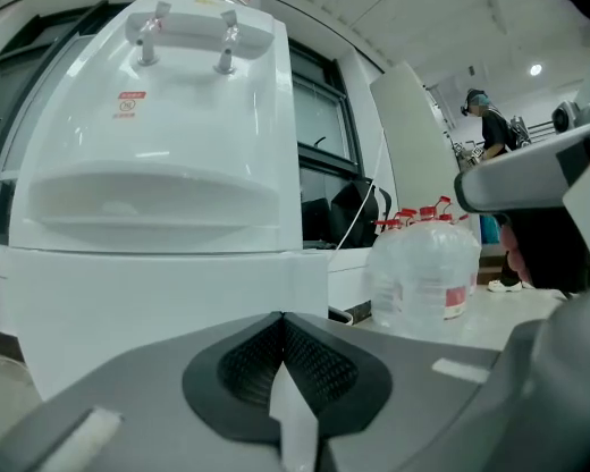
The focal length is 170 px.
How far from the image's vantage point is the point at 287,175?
166mm

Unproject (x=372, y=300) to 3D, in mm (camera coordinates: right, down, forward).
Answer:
(390, 320, 799)

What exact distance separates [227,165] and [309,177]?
1.164 meters

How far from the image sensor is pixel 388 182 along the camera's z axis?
1164 mm

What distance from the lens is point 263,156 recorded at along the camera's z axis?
6.77 inches

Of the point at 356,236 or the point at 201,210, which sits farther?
the point at 356,236

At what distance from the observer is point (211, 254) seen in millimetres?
122

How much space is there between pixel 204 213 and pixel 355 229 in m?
0.914

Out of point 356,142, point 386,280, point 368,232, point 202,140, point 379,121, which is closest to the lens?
point 202,140

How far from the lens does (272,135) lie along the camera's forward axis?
16.8 cm

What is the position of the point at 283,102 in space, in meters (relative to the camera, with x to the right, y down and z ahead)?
(-0.012, -0.160, 0.173)

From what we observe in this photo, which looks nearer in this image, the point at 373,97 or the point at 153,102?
the point at 153,102

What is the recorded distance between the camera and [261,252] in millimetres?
145

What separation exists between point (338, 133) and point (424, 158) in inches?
29.26

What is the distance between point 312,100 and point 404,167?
930mm

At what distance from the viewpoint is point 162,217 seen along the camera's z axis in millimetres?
98

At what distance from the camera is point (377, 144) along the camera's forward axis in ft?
3.989

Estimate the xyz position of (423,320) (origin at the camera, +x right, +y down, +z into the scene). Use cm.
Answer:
(42.5, 27.6, 46.4)

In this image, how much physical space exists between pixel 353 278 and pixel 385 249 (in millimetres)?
199

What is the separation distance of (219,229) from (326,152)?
122.8 cm

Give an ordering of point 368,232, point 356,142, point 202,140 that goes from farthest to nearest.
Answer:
point 356,142 > point 368,232 > point 202,140

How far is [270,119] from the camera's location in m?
0.172

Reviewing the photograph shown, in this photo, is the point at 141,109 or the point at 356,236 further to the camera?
the point at 356,236
